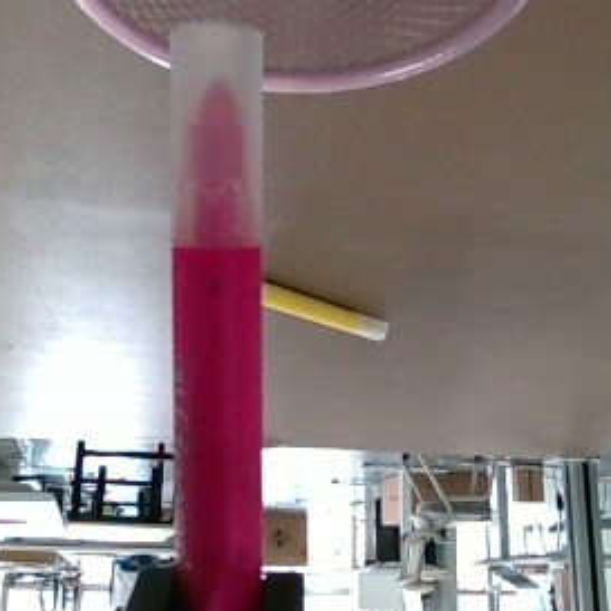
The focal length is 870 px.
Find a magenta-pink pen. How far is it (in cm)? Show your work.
Pixel: (215, 57)
Opposite edges: (175, 415), (262, 414)
Span in the image = √((262 - 175)² + (415 - 414)²) = 87 px
Physical span ≈ 1.4 cm
Distance = focal length × physical span / span in the image = 870 × 1.4 / 87 = 14.0 cm
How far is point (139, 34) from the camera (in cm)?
18.1
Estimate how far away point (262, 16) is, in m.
0.188
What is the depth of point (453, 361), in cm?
78.0
